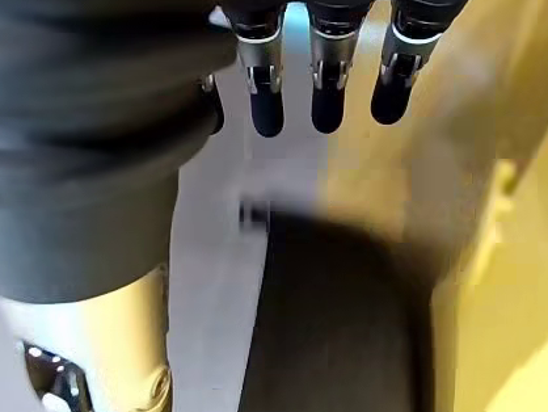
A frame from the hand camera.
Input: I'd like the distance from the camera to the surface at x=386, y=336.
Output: Close to 12.5 cm.
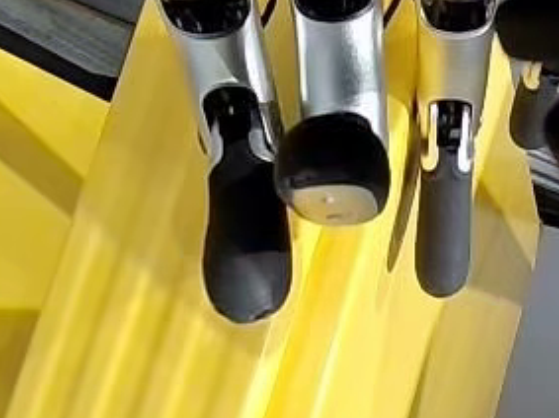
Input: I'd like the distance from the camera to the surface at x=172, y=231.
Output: Close to 16.3 cm.
